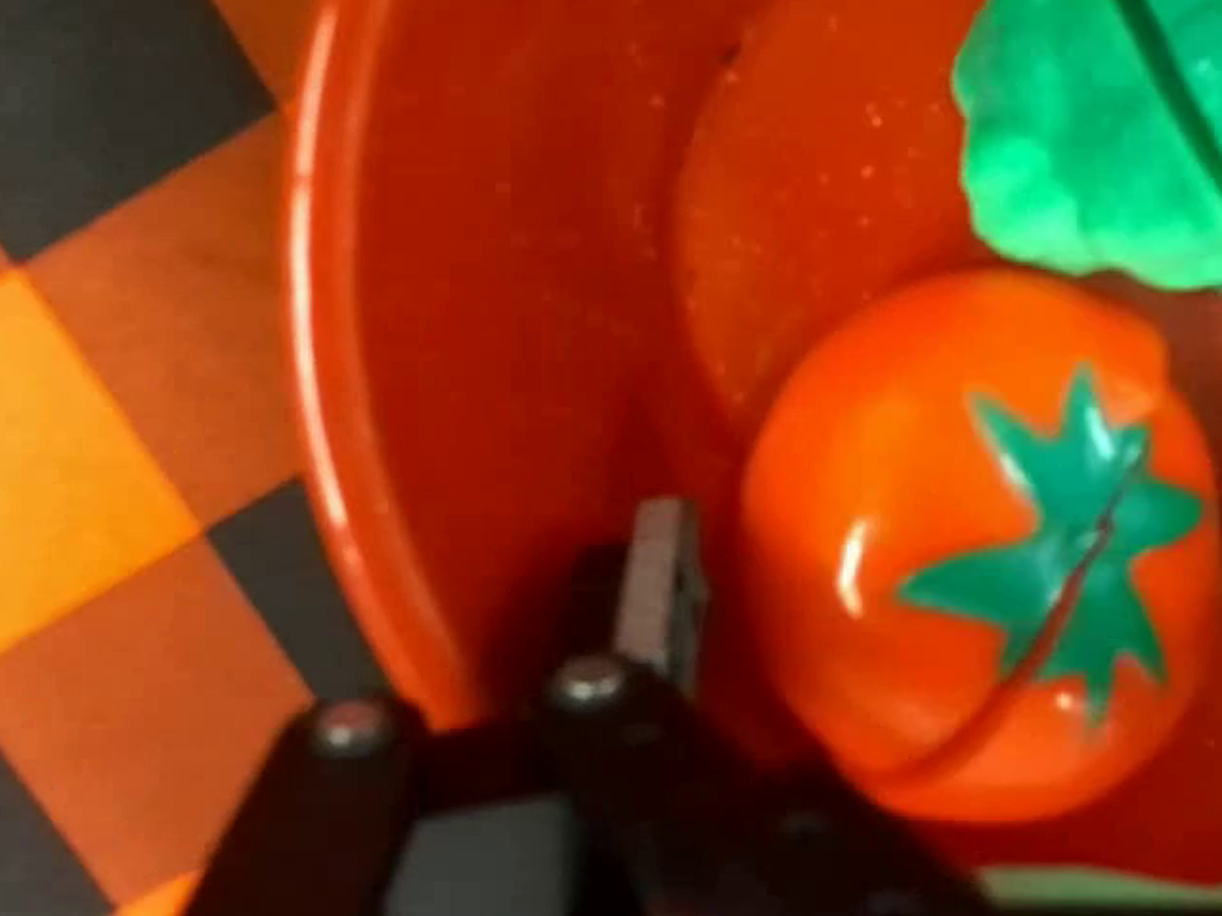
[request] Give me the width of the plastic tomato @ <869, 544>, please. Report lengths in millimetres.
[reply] 55 mm.
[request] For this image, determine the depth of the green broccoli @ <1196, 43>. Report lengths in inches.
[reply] 5.2 in.
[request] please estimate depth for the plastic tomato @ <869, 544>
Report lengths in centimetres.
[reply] 15.5 cm.
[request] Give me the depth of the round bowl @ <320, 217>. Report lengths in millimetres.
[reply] 140 mm.
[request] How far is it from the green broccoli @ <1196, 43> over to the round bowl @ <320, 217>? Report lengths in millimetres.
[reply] 86 mm.
